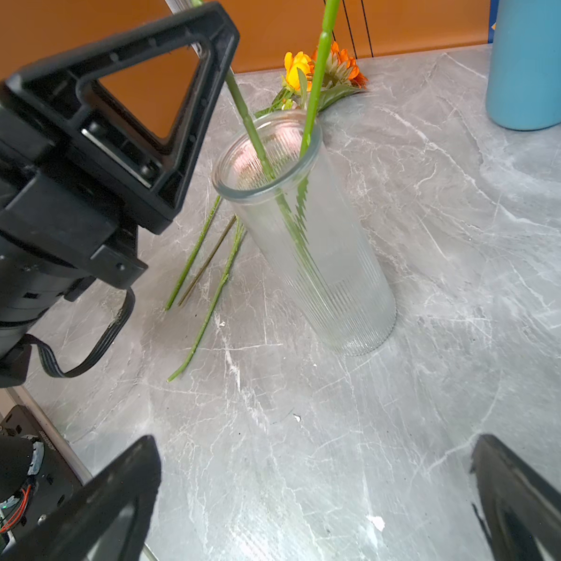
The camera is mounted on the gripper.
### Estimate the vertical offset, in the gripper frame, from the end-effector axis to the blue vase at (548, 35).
up: 13.6 cm

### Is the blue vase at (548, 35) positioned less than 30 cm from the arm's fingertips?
no

